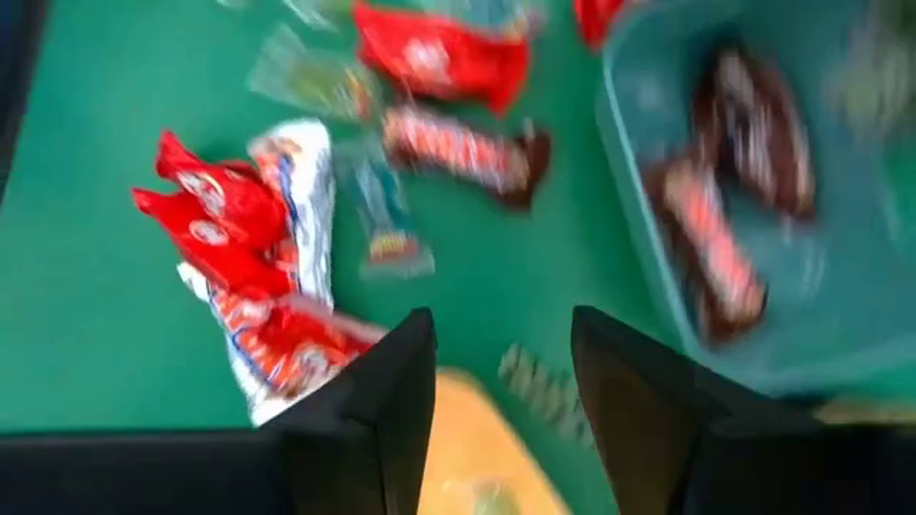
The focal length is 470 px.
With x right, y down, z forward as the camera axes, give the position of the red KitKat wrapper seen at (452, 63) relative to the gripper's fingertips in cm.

(-1.3, -10.8, 10.8)

